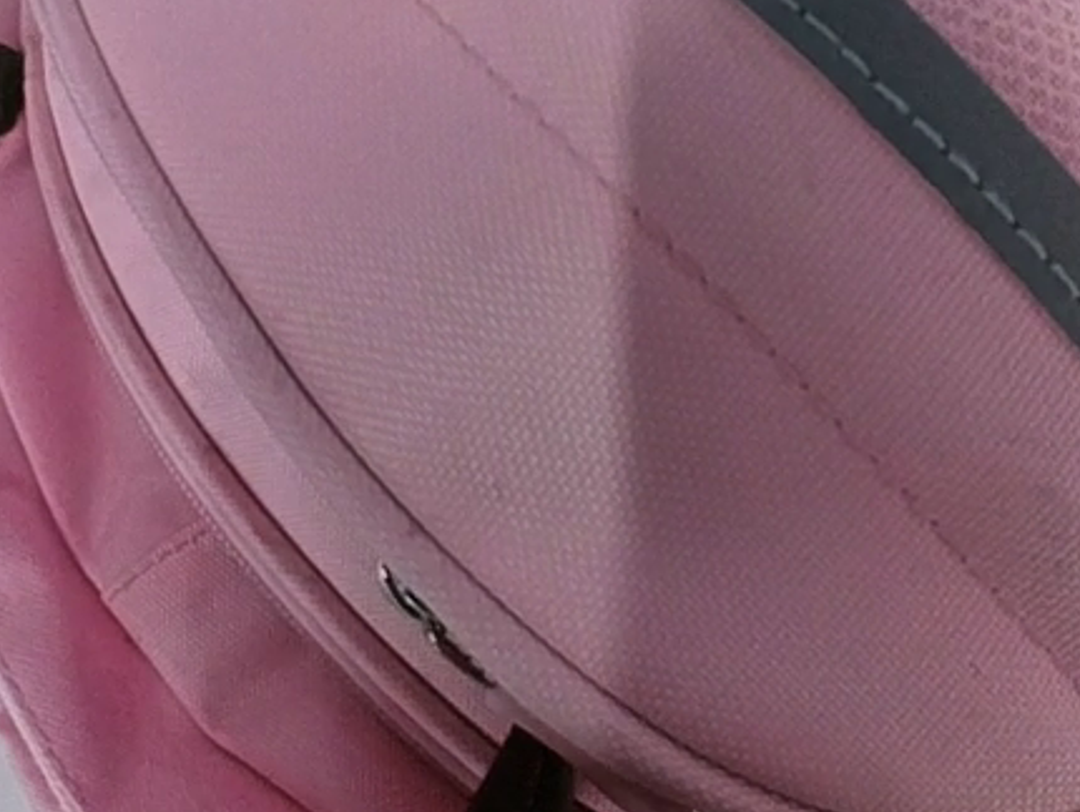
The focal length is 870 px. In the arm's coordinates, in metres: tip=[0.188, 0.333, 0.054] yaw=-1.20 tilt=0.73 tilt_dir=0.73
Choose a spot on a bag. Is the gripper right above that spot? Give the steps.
Bag: at (732, 262)
Spot straight below the gripper: (669, 741)
Gap right in the picture: about 0.012 m
Gap up in the picture: about 0.053 m
Picture right, in the arm's axes = (cos(yaw), sin(yaw)) = (cos(-1.20), sin(-1.20)) = (0.362, -0.932)
Picture up, in the arm's axes = (-sin(yaw), cos(yaw)) = (0.932, 0.362)
Move = gap right * picture right + gap up * picture up = 0.012 * (0.362, -0.932) + 0.053 * (0.932, 0.362) = (0.054, 0.008) m
New position = tip + move = (0.188, 0.333) + (0.054, 0.008) = (0.242, 0.341) m
Distance to move = sqrt(0.054^2 + 0.008^2) = 0.055 m
Lined up (within 0.02 m)? 0.055 >= 0.02, so no
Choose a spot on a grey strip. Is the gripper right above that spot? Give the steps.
Grey strip: at (910, 86)
Spot straight below the gripper: (669, 741)
Gap right in the picture: about 0.032 m
Gap up in the picture: about 0.070 m
Picture right, in the arm's axes = (cos(yaw), sin(yaw)) = (cos(-1.20), sin(-1.20)) = (0.362, -0.932)
Picture up, in the arm's axes = (-sin(yaw), cos(yaw)) = (0.932, 0.362)
Move = gap right * picture right + gap up * picture up = 0.032 * (0.362, -0.932) + 0.070 * (0.932, 0.362) = (0.077, -0.004) m
New position = tip + move = (0.188, 0.333) + (0.077, -0.004) = (0.265, 0.329) m
Distance to move = sqrt(0.077^2 + (-0.004)^2) = 0.077 m
Lined up (within 0.02 m)? 0.077 >= 0.02, so no
